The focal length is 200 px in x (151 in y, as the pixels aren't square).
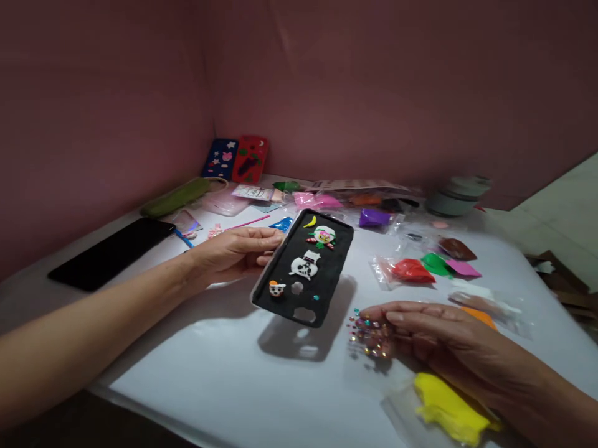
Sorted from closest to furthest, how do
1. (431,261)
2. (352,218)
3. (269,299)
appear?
(269,299) < (431,261) < (352,218)

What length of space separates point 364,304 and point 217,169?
51.3cm

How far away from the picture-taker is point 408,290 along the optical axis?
0.987ft

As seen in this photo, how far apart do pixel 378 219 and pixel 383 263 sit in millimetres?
130

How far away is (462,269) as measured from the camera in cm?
33.1

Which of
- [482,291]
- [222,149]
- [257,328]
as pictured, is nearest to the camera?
[257,328]

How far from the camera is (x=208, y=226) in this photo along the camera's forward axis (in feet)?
1.13

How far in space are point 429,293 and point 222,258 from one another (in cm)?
29.0

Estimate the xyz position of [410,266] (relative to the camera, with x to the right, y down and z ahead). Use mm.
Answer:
(160, 82, 318)

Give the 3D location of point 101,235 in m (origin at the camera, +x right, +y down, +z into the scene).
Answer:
(-0.313, 0.025, 0.271)

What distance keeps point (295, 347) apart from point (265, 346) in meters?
0.03

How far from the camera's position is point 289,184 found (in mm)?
435

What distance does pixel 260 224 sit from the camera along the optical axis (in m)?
0.37

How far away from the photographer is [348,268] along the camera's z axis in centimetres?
31.3

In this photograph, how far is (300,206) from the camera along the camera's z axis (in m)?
0.43

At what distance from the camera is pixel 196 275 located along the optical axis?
192 millimetres

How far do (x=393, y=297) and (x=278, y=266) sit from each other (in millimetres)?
182

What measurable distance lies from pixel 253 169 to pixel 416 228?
0.41 m

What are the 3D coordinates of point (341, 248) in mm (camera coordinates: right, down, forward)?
(48, 37, 240)

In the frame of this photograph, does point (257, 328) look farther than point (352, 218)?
No

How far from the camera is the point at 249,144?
500mm

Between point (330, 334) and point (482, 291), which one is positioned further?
point (482, 291)

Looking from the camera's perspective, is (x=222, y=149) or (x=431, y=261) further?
(x=222, y=149)
